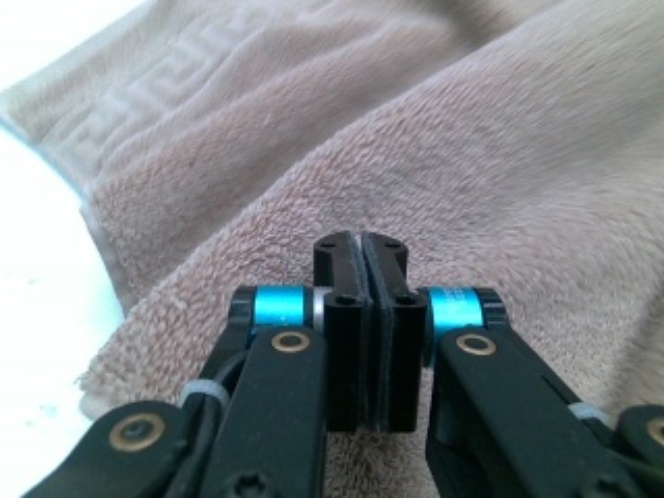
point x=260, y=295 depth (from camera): 8.5 centimetres.
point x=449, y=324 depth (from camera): 8.1 centimetres.
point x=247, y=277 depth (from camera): 12.1 centimetres.
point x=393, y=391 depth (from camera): 8.2 centimetres.
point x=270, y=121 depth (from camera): 18.4 centimetres.
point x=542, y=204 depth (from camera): 15.1 centimetres.
